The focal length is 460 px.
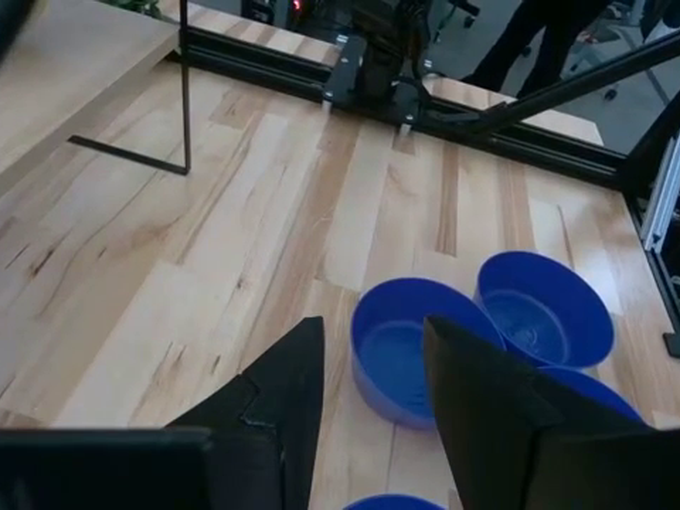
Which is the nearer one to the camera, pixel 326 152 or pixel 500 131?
pixel 326 152

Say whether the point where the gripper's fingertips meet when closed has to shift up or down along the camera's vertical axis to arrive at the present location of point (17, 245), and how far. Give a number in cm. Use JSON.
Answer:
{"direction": "up", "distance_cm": 2.8}

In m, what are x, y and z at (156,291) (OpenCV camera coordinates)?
(-0.154, 0.030, 0.382)

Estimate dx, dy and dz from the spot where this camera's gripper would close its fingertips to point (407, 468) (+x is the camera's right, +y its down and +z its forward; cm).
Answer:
(3.9, 13.2, 21.7)

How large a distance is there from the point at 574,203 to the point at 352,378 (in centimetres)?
41.6

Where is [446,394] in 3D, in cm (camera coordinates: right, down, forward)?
(2.1, 2.7, 8.9)

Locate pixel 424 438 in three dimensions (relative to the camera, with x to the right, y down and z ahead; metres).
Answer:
(0.063, 0.138, 0.343)

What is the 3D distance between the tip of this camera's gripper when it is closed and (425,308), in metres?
0.30

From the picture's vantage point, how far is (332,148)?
57.2 centimetres

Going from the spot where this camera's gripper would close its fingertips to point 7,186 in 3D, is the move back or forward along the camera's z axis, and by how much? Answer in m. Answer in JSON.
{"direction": "forward", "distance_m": 0.127}

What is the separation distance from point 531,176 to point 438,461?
433mm

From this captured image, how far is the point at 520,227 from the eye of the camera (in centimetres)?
54.2

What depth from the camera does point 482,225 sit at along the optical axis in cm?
52.9

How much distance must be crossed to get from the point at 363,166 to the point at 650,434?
533 millimetres

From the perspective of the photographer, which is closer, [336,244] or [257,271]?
[257,271]

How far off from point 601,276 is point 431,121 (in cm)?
29.2

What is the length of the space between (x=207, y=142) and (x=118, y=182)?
0.378 feet

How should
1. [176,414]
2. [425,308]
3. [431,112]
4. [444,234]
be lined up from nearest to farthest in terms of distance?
[176,414], [425,308], [444,234], [431,112]

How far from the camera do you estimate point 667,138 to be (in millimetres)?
580

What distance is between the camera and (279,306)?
39.6cm

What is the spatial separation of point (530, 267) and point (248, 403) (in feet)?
1.40

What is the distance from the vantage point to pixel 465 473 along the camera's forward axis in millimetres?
82

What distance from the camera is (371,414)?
348 mm

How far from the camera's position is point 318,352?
8.7 centimetres

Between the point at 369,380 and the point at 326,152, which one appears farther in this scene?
the point at 326,152

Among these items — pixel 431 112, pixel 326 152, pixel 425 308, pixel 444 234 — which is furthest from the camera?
pixel 431 112

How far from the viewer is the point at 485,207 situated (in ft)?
1.82
